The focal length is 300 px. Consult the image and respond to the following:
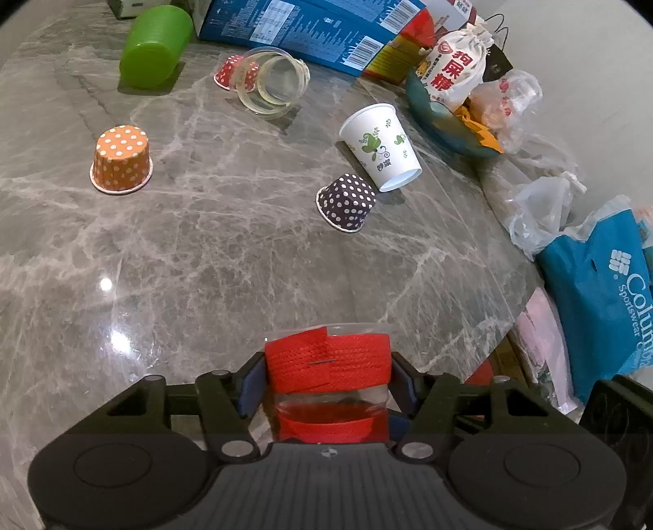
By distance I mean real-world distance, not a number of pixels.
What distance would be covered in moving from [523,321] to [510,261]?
15.5 cm

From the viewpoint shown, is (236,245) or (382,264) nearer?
(236,245)

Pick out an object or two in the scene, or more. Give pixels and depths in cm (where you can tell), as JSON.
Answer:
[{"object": "marble table", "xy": [203, 265], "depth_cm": 17.6}, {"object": "green cup", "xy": [157, 44]}, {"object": "white paper cup", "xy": [381, 147], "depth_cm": 27.0}, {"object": "upside-down orange dotted cup", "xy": [121, 159], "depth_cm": 14.2}, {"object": "purple dotted cup", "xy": [347, 201], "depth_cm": 23.3}, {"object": "clear cup", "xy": [271, 82]}]

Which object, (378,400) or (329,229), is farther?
(329,229)

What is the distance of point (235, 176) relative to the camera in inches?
8.54

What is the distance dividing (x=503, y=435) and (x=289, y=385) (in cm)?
8.7

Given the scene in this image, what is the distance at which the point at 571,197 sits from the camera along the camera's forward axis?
50.3 cm

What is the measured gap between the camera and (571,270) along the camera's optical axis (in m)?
0.45

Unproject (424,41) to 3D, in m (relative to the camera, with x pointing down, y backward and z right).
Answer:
(-0.493, -0.433, 0.196)

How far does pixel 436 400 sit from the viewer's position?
0.08 meters

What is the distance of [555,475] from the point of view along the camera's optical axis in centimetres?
4.0

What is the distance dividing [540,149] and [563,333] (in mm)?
401

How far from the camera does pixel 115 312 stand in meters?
0.14

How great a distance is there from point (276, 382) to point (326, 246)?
0.13 metres

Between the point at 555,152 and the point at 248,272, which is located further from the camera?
the point at 555,152

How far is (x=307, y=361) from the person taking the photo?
4.71 inches

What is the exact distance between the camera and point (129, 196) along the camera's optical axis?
164 millimetres

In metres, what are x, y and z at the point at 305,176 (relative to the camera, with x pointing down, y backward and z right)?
(-0.099, -0.258, -0.019)
